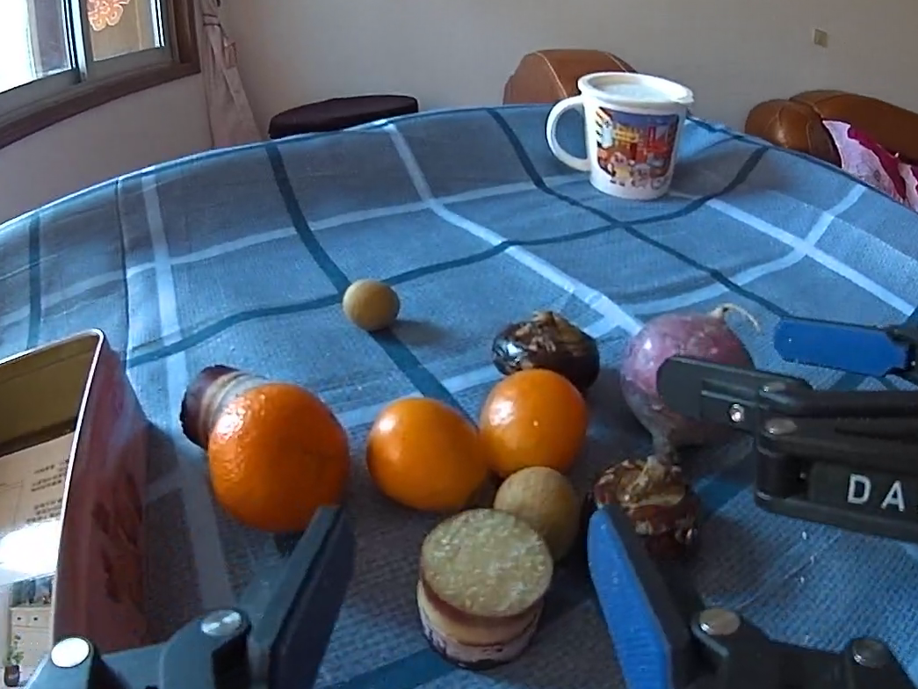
Input: Disregarding distance from the camera, which is smaller: the printed mug at (633, 115) or the orange at (423, 448)?
Output: the orange
Input: Looking at this image, is the orange at (423, 448) placed to the right or the left of the printed mug at (633, 115)?
Output: left
Input: Regarding the picture, is the printed mug at (633, 115) down or up from the orange at (423, 448)?
Output: up
Input: The printed mug at (633, 115) is staying where it is; to get the orange at (423, 448) there, must it go farther from the camera or closer to it?
Output: farther
